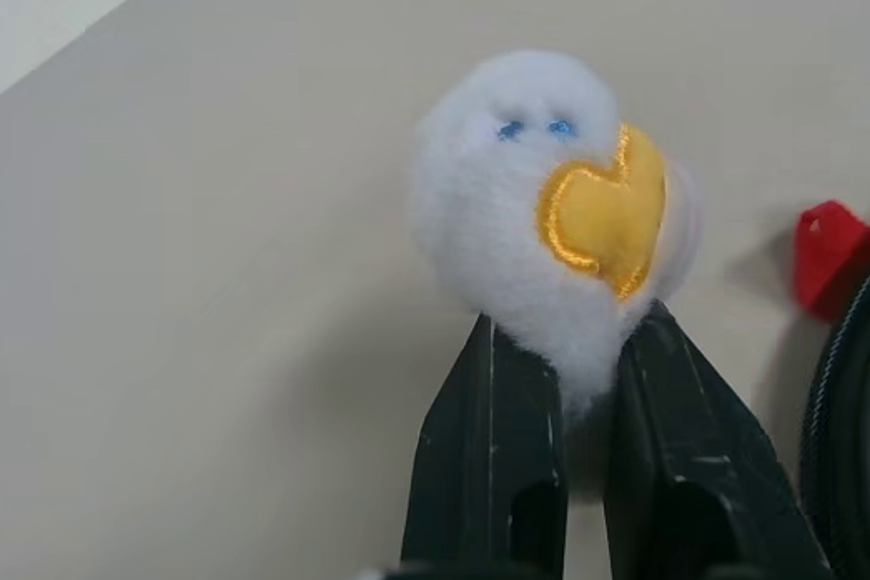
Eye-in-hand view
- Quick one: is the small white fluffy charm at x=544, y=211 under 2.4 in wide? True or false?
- true
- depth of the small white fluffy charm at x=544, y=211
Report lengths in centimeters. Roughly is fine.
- 8 cm, roughly.
